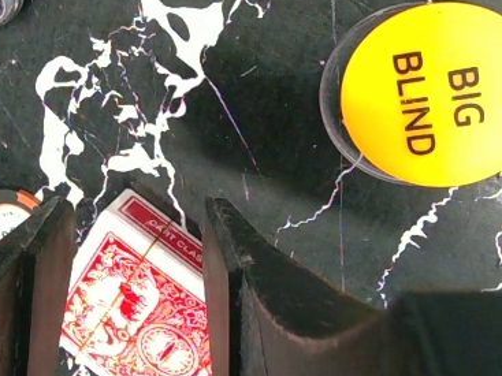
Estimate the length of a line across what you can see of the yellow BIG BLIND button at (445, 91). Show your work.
Physical size ≈ 4.8 cm
Edges: (445, 3), (445, 186)
Size in pixels = 186 - 3 = 183 px
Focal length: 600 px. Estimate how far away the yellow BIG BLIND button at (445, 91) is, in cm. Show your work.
Distance = focal length * physical size / size in pixels = 600 * 4.8 / 183 = 15.7 cm
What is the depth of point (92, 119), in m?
0.205
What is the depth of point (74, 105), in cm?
20.6
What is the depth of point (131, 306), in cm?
20.3
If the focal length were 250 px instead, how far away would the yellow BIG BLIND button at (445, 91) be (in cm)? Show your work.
Distance = focal length * physical size / size in pixels = 250 * 4.8 / 183 = 6.6 cm
